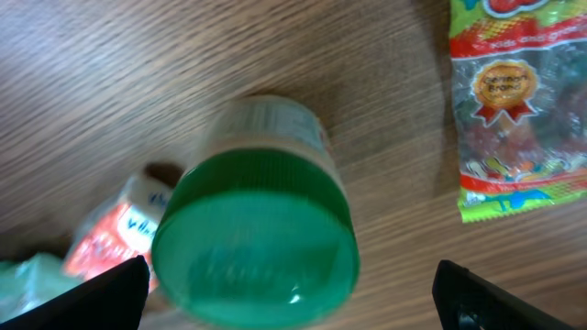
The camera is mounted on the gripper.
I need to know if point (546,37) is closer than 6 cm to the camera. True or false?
False

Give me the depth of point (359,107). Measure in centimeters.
15.6

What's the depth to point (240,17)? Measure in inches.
5.3

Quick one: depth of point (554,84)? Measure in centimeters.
12.9

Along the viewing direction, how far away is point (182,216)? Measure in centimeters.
8.7

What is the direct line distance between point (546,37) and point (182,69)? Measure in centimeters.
15.8

